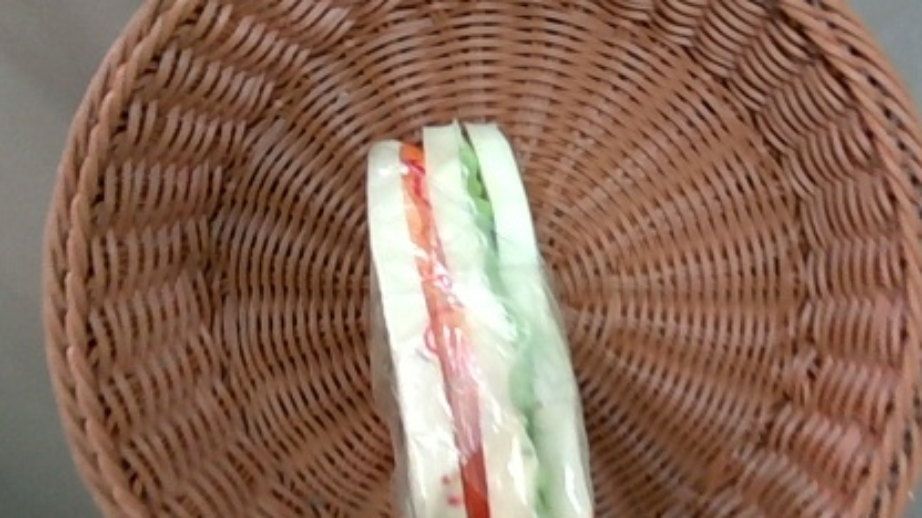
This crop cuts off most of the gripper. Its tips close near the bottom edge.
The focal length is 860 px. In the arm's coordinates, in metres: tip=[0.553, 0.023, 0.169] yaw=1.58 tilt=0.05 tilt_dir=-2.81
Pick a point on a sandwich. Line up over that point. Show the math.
Sandwich: pixel (477, 359)
Going straight down, the gripper lands at: (513, 401)
Offset right in the picture ~ -0.010 m
Offset up in the picture ~ 0.009 m
Picture right, in the arm's axes = (cos(yaw), sin(yaw)) = (cos(1.58), sin(1.58)) = (-0.009, 1.000)
Picture up, in the arm's axes = (-sin(yaw), cos(yaw)) = (-1.000, -0.009)
Move = offset right * picture right + offset up * picture up = -0.010 * (-0.009, 1.000) + 0.009 * (-1.000, -0.009) = (-0.009, -0.010) m
Target = tip + move = (0.553, 0.023) + (-0.009, -0.010) = (0.544, 0.013) m
Length of the move = sqrt((-0.009)**2 + (-0.010)**2) = 0.013 m
Lined up before moving (within 0.02 m)? 0.013 < 0.02, so yes
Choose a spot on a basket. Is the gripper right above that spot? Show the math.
Basket: pixel (772, 133)
Going straight down, the gripper lands at: (513, 401)
Offset right in the picture ~ 0.089 m
Offset up in the picture ~ 0.070 m
Picture right, in the arm's axes = (cos(yaw), sin(yaw)) = (cos(1.58), sin(1.58)) = (-0.009, 1.000)
Picture up, in the arm's axes = (-sin(yaw), cos(yaw)) = (-1.000, -0.009)
Move = offset right * picture right + offset up * picture up = 0.089 * (-0.009, 1.000) + 0.070 * (-1.000, -0.009) = (-0.071, 0.088) m
Target = tip + move = (0.553, 0.023) + (-0.071, 0.088) = (0.482, 0.111) m
Length of the move = sqrt((-0.071)**2 + 0.088**2) = 0.113 m
Lined up (within 0.02 m)? 0.113 >= 0.02, so no
